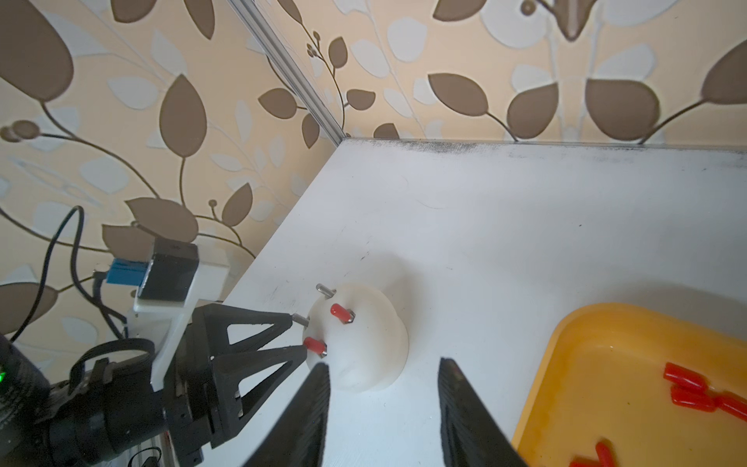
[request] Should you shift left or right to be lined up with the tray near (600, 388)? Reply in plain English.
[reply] For alignment with the tray, the direction of travel is right.
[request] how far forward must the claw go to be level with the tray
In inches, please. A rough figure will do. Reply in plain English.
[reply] Along where the gripper points, the separation between its tips and the tray is 4 inches.
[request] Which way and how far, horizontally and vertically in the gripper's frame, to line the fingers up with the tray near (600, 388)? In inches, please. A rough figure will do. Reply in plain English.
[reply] Aligning the claw with the tray near (600, 388) in the end effector's frame takes 8 inches right and 5 inches down.
